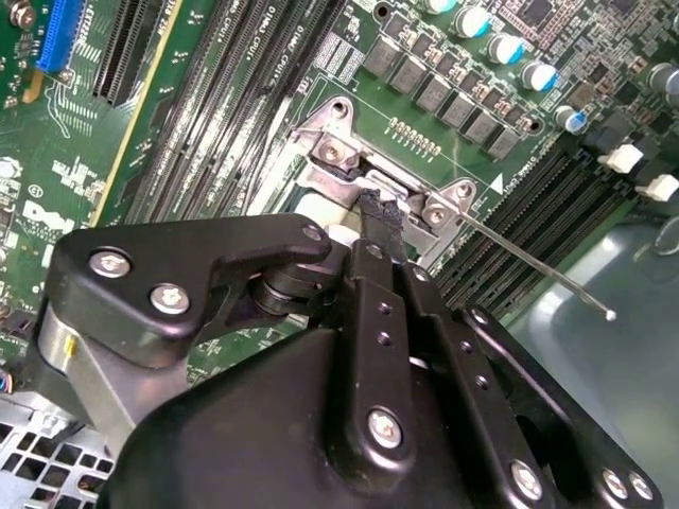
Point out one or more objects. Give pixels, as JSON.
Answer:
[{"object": "thin wire locking lever", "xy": [542, 269]}]

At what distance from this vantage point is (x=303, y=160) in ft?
0.496

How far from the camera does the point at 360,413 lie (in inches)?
2.44

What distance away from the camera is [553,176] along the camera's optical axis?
0.514 feet

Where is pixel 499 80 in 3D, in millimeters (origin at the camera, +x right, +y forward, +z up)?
(54, 139, 57)

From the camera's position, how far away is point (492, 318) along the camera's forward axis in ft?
0.400

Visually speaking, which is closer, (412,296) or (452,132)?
(412,296)

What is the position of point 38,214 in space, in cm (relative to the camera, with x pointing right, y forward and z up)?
(-11.8, 16.5, 1.5)

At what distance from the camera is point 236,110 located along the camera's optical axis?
5.60 inches

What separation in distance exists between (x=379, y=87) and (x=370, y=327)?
9.0 centimetres

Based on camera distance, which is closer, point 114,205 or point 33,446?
point 114,205

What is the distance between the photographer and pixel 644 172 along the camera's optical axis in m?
0.139

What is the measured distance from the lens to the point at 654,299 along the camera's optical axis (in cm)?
14.7

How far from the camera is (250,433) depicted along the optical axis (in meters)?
0.059

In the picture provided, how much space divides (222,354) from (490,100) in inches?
6.34

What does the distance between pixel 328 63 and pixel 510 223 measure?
92mm

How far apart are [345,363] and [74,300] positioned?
1.78 inches

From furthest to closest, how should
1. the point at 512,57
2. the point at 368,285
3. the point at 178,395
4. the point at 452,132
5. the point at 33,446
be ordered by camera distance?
1. the point at 33,446
2. the point at 452,132
3. the point at 512,57
4. the point at 368,285
5. the point at 178,395
